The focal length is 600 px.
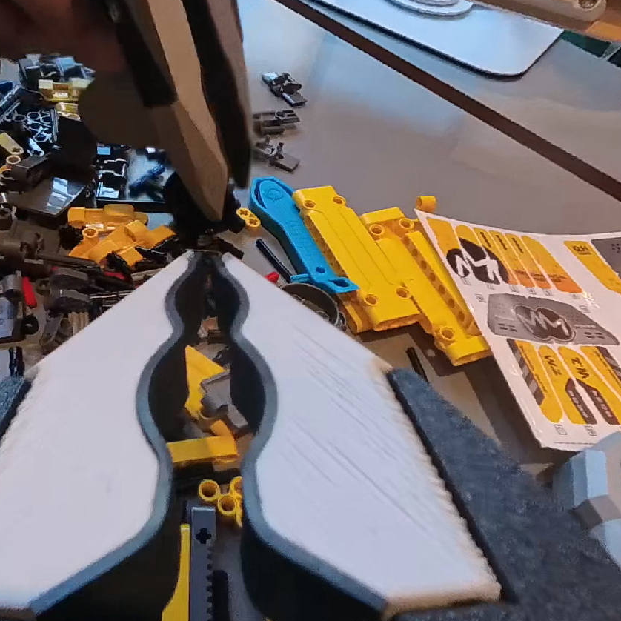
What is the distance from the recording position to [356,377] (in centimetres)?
9.8

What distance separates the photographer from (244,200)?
0.317m

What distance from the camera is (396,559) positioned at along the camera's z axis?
0.230 feet

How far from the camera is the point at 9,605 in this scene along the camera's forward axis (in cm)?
5.8

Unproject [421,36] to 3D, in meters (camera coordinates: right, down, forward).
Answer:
(0.077, -0.209, 0.486)

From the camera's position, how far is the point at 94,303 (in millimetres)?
242

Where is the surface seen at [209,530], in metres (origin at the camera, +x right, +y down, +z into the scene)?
(-0.036, 0.073, 0.192)

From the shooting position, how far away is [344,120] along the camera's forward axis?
390mm

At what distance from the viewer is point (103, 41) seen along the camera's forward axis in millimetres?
221

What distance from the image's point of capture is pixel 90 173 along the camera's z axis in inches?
11.23

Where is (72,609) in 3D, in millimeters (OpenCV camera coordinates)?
(-26, 32, 60)

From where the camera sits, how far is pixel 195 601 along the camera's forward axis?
177mm
